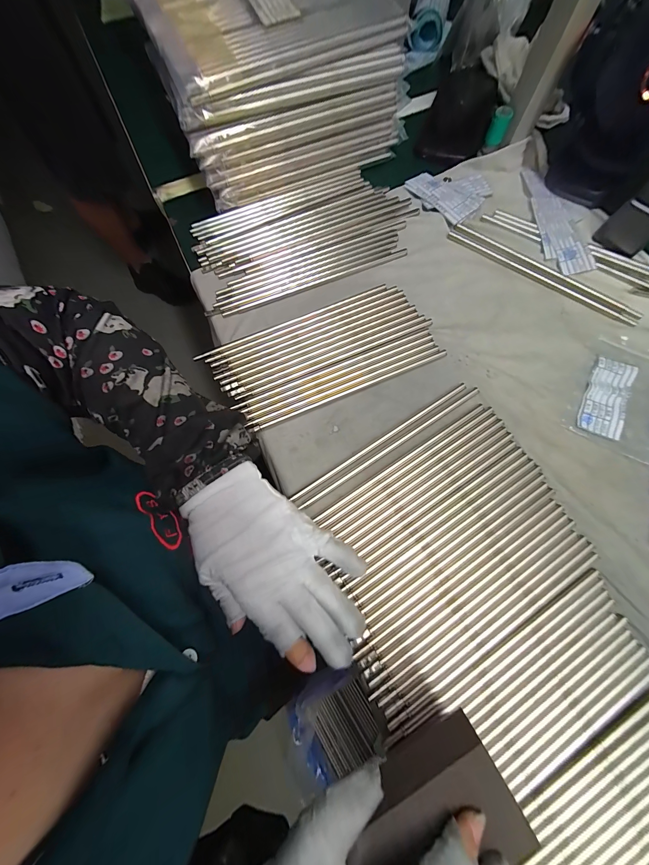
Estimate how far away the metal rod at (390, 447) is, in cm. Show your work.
Opposite edges: (300, 508), (475, 388)
Actual span ≈ 21.4 cm
Span in the image = √((475 - 300)² + (508 - 388)²) = 212 px
Focal length ≈ 300 px
Distance from the camera = focal length · actual span / span in the image = 300 · 21.4 / 212 = 30.3 cm
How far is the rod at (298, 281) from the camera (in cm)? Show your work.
Opposite edges: (213, 305), (396, 243)
Actual span ≈ 23.3 cm
Span in the image = √((396 - 213)² + (305 - 243)²) = 193 px
Distance from the camera = focal length · actual span / span in the image = 300 · 23.3 / 193 = 36.2 cm
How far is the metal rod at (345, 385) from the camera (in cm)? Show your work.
Opposite edges: (250, 421), (437, 346)
Actual span ≈ 21.7 cm
Span in the image = √((437 - 250)² + (421 - 346)²) = 201 px
Distance from the camera = focal length · actual span / span in the image = 300 · 21.7 / 201 = 32.4 cm
